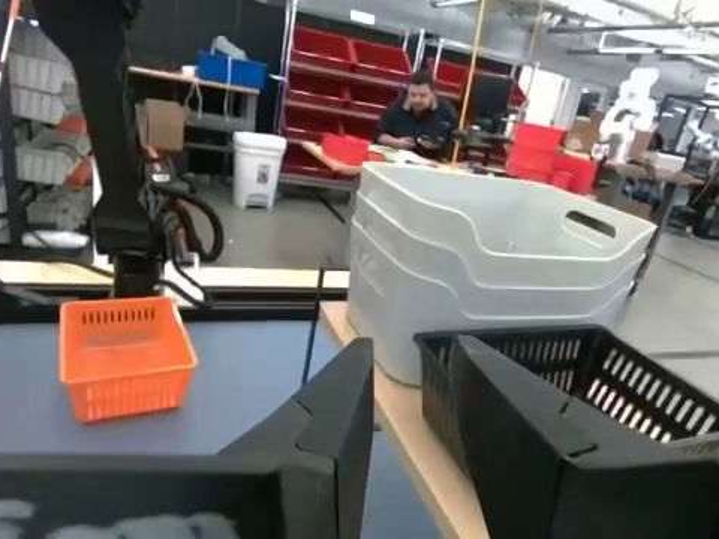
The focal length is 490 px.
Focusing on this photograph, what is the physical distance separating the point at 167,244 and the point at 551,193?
0.457 m

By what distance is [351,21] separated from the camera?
12.681ft

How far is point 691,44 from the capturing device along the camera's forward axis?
410.2cm

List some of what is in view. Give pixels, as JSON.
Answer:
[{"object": "person", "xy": [417, 111]}, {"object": "black basket", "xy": [587, 391]}]

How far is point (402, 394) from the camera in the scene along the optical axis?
31.4cm

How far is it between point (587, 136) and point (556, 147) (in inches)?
20.47

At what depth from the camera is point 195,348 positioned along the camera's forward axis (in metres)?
0.579

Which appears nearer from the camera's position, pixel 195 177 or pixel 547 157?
pixel 547 157

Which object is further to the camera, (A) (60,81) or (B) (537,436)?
(A) (60,81)

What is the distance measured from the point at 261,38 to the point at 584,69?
290.0 centimetres

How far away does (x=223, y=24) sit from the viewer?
11.974 ft

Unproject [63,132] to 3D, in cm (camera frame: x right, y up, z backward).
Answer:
(-151.8, 70.3, -247.9)

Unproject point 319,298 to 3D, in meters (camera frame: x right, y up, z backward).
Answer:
(-0.059, -0.043, -0.718)

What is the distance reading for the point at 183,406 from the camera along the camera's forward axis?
0.481 metres

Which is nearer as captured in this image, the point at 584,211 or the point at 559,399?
the point at 559,399

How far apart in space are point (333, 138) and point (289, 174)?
60.81 inches

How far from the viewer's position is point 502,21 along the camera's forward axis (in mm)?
4378

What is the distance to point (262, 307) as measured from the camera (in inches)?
26.43
